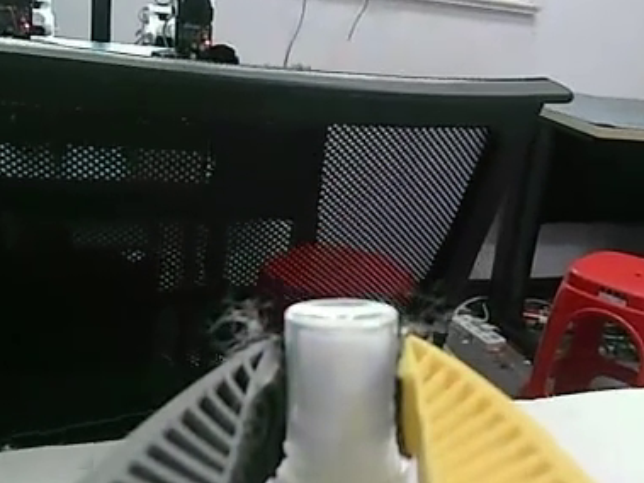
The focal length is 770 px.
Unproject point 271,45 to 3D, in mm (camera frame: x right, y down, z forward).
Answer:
(-155, -596, 2307)

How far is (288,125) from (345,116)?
0.135ft

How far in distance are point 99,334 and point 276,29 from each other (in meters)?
1.84

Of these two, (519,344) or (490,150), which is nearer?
(490,150)

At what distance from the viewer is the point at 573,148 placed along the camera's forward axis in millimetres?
2304

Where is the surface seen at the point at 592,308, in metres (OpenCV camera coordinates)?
(0.616, 0.153, 1.723)

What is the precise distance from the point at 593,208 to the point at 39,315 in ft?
6.88

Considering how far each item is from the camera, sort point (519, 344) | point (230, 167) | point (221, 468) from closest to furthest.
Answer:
1. point (221, 468)
2. point (230, 167)
3. point (519, 344)

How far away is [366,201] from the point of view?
1.973 ft

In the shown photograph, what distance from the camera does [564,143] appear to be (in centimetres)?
228.7

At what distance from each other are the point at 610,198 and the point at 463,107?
6.530ft

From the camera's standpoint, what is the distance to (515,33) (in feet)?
8.03

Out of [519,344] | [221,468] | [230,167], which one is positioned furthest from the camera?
[519,344]

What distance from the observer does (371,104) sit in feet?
1.74

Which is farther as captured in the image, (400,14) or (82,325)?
(400,14)

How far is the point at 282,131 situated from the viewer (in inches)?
21.74

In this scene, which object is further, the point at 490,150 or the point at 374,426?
the point at 490,150

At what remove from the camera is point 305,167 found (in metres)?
0.57

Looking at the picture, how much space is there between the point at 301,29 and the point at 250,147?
185.1 centimetres

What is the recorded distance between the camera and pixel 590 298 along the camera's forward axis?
174.1 centimetres

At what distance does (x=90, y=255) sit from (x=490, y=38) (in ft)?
6.91

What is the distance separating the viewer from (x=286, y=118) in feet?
1.73

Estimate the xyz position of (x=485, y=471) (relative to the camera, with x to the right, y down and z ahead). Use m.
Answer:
(0.020, 0.028, 0.095)
